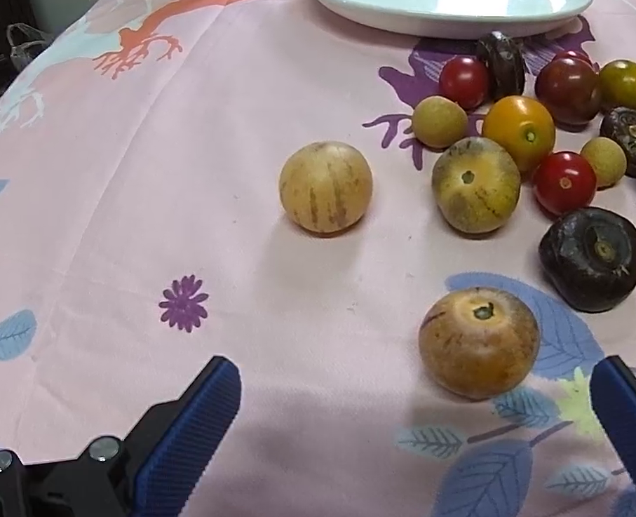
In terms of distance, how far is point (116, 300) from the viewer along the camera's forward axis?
19.2 centimetres

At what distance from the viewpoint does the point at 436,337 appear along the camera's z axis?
13.6 cm

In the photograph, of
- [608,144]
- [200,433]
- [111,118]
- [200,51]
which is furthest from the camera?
[200,51]

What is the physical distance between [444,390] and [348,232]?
0.270ft

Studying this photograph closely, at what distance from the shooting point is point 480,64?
21.3 cm

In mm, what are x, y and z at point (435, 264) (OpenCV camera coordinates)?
(50, 3, 179)

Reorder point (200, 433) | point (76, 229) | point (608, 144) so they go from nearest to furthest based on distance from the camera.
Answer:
point (200, 433), point (608, 144), point (76, 229)

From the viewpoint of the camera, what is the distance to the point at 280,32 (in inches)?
11.86

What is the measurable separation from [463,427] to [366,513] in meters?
0.046

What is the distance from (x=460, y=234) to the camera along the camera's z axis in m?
0.185

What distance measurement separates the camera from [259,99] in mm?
257

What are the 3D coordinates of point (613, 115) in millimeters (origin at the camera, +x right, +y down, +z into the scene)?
(160, -80, 188)

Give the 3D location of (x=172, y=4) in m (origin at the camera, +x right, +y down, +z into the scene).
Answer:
(-0.168, -0.258, 0.381)

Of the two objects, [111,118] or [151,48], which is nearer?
[111,118]

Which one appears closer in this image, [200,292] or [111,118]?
[200,292]

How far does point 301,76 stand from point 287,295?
0.156 m

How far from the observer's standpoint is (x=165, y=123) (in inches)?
10.15

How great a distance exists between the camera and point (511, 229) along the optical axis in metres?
0.181

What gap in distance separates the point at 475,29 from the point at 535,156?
4.83 inches

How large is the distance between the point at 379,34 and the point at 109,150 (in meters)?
0.206

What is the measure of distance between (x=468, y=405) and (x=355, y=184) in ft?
0.325

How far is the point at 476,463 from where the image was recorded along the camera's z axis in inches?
5.10

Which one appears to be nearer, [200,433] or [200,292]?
[200,433]
